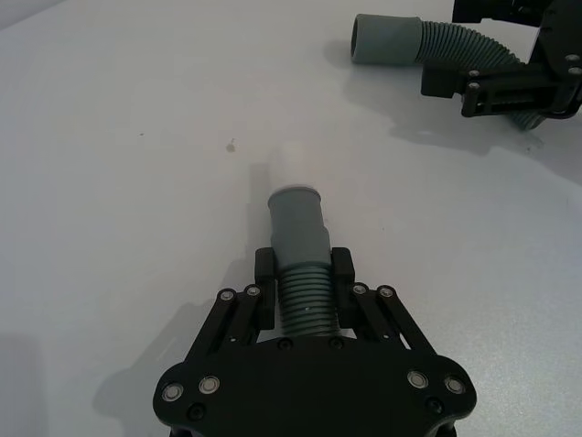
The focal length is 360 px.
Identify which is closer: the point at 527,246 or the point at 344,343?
the point at 344,343

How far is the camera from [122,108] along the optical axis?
21.0 centimetres

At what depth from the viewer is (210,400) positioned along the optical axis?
0.295 feet

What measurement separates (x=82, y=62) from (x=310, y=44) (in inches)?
5.86

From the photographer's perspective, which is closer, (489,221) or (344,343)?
(344,343)

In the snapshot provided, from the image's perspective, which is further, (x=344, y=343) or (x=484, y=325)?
(x=484, y=325)

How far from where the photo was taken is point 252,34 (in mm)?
250

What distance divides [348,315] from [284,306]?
27 mm

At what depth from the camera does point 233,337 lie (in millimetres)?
122

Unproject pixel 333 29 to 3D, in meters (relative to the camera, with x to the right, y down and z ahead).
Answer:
(0.031, -0.136, 0.259)

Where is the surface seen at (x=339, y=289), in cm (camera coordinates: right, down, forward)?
(1.9, 2.9, 14.4)

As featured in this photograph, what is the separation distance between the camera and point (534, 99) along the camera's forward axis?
6.80 inches

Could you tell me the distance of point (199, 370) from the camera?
0.100 metres

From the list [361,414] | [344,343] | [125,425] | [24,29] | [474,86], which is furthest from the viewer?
[24,29]

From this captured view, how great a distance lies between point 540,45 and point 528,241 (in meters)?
0.096

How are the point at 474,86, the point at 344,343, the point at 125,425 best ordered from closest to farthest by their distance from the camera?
the point at 344,343 → the point at 125,425 → the point at 474,86

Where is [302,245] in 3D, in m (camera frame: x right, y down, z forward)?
(0.005, 0.011, 0.154)

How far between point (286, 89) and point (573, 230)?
0.183m

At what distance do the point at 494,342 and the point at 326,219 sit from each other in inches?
3.80

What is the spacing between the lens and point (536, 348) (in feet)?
0.537

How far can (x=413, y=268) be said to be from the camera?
0.178 meters

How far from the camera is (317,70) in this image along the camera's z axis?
0.239 meters

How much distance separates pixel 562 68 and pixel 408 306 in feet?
0.408
